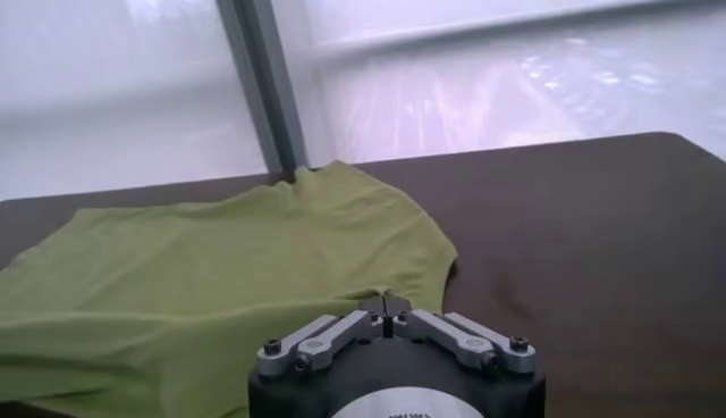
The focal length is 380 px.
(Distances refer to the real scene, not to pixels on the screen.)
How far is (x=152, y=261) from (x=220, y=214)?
11.8cm

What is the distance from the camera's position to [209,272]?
0.481 m

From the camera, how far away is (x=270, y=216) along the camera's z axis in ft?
1.851

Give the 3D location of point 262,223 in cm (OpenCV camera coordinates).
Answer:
(-15.3, 1.1, 55.4)

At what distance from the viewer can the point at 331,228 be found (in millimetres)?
520

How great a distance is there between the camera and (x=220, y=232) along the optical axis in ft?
1.793

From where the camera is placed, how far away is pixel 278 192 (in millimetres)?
595

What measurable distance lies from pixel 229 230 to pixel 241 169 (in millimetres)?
310

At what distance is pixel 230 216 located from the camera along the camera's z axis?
57.5cm

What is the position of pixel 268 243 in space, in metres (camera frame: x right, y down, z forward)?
(-0.134, 0.038, 0.514)

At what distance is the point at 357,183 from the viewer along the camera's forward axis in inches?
24.12

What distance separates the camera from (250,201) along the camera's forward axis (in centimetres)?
58.8

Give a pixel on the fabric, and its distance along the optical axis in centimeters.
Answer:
(227, 273), 47.5 centimeters

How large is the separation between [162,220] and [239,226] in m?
0.137

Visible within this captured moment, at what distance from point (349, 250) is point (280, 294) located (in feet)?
0.335
